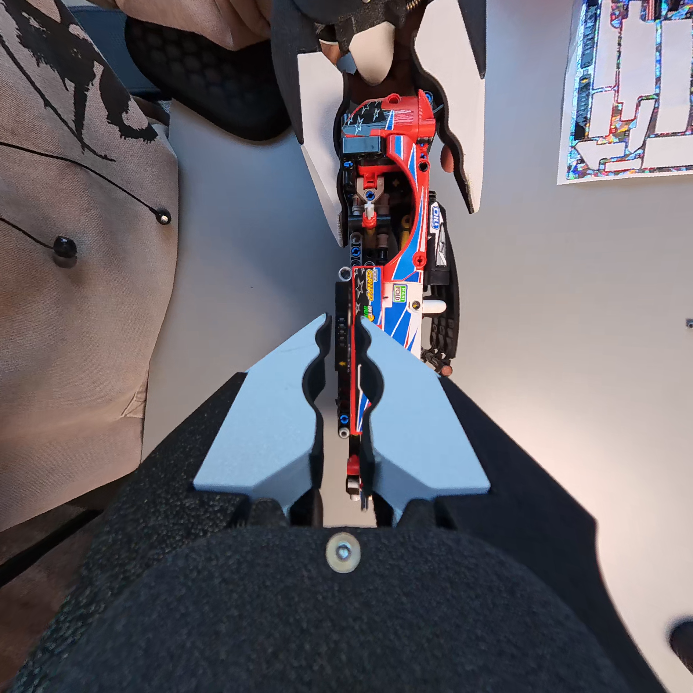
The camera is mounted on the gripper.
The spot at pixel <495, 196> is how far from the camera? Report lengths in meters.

0.259 meters or so.

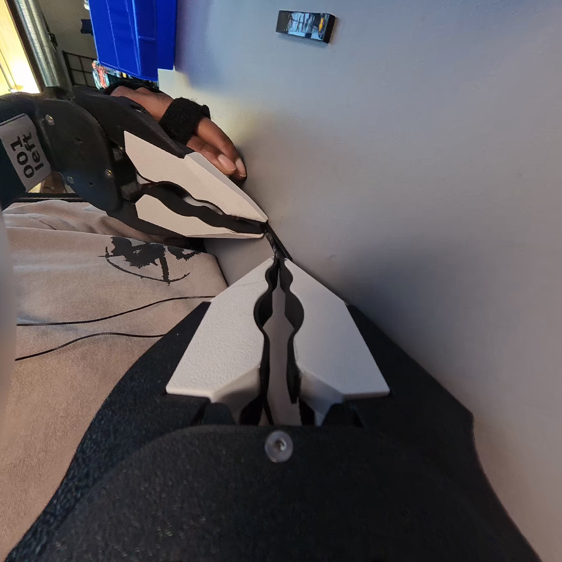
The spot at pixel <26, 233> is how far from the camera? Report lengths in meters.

0.276 meters or so.

